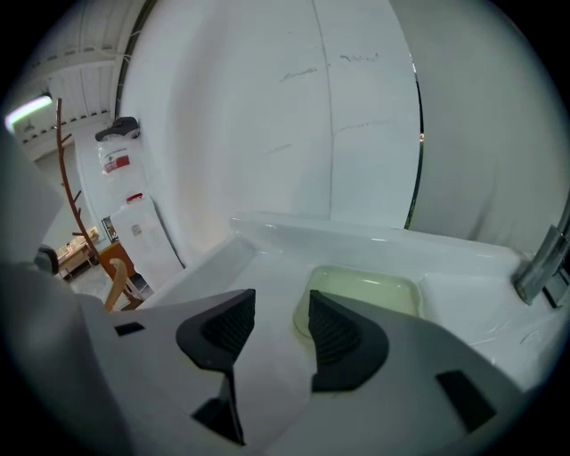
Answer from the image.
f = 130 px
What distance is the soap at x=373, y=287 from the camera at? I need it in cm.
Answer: The camera is 12.4 centimeters from the soap at x=373, y=287.
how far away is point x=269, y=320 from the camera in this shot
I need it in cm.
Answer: It's 11.5 centimeters away.
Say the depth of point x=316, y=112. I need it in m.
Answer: Close to 0.126 meters.
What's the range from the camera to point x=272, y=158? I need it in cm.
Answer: Point x=272, y=158 sits about 17.9 centimeters away.
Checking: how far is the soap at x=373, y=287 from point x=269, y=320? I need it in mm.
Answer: 116 millimeters
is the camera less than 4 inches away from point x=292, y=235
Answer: No
